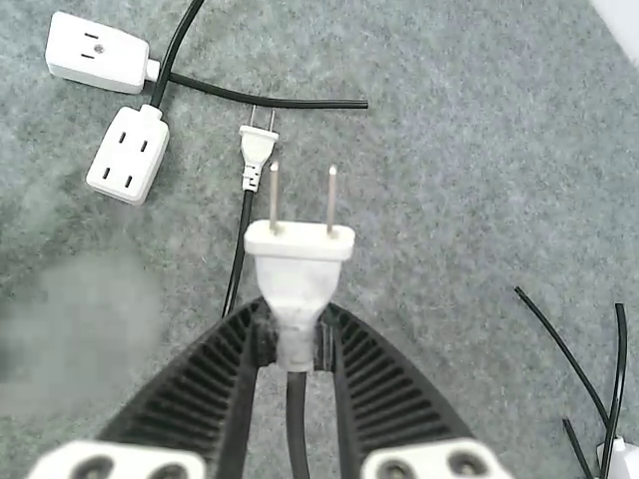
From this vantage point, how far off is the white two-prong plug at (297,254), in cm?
11.4 centimeters

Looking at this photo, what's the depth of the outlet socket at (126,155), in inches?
9.7 inches

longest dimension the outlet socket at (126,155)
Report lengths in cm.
5.6 centimeters

